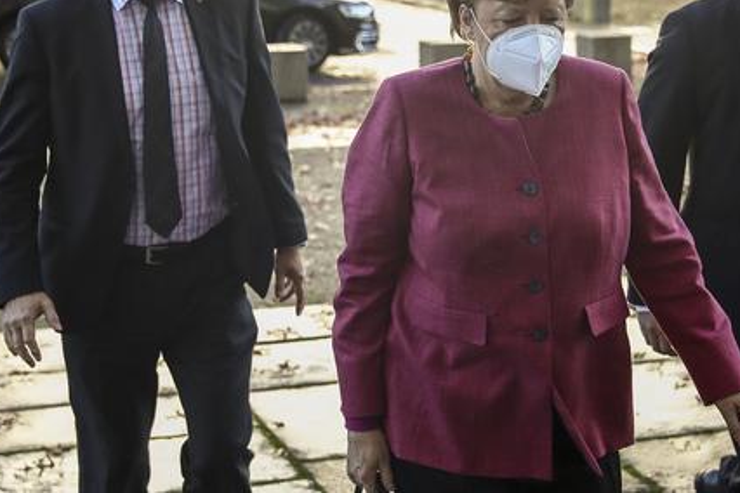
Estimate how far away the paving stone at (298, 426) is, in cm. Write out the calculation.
Edges: (254, 413), (341, 414)
Physical size ≈ 30.3 cm
Size in pixels = √((341 − 254)² + (414 − 413)²) = 87 px
Focal length ≈ 1760 px
Distance from the camera = focal length × physical size ÷ size in pixels = 1760 × 30.3 ÷ 87 = 613.0 cm
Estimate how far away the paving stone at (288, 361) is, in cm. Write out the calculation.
Edges: (252, 368), (334, 359)
Physical size ≈ 32.2 cm
Size in pixels = √((334 − 252)² + (368 − 359)²) = 82 px
Distance from the camera = focal length × physical size ÷ size in pixels = 1760 × 32.2 ÷ 82 = 691.1 cm
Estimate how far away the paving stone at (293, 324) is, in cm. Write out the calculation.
Edges: (257, 325), (332, 320)
Physical size ≈ 32.9 cm
Size in pixels = √((332 − 257)² + (325 − 320)²) = 75 px
Distance from the camera = focal length × physical size ÷ size in pixels = 1760 × 32.9 ÷ 75 = 772.1 cm
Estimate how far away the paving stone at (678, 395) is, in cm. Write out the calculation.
Edges: (635, 420), (723, 420)
Physical size ≈ 31.6 cm
Size in pixels = 723 − 635 = 88 px
Distance from the camera = focal length × physical size ÷ size in pixels = 1760 × 31.6 ÷ 88 = 632.0 cm
